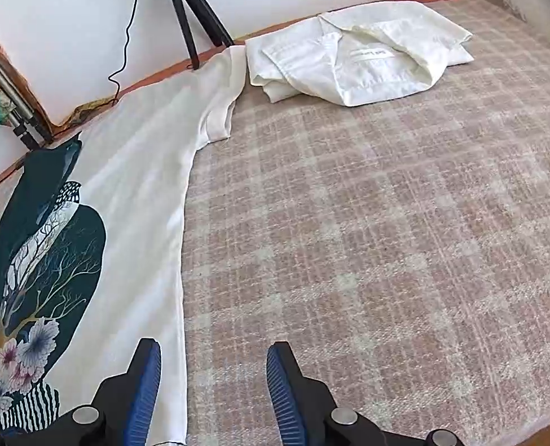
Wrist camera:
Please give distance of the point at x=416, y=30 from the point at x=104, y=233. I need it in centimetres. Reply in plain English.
Taking depth into account, the point at x=416, y=30 and the point at x=104, y=233 are 40.7 cm apart.
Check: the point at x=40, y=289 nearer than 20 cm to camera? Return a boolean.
false
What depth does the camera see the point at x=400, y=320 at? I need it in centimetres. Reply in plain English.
The estimated depth of the point at x=400, y=320 from the camera is 18.3 cm.
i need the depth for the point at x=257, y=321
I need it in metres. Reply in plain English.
The depth of the point at x=257, y=321 is 0.208 m.
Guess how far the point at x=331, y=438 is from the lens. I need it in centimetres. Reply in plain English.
The point at x=331, y=438 is at a depth of 7.0 cm.
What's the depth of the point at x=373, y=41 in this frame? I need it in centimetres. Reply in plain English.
The point at x=373, y=41 sits 34.1 cm from the camera.
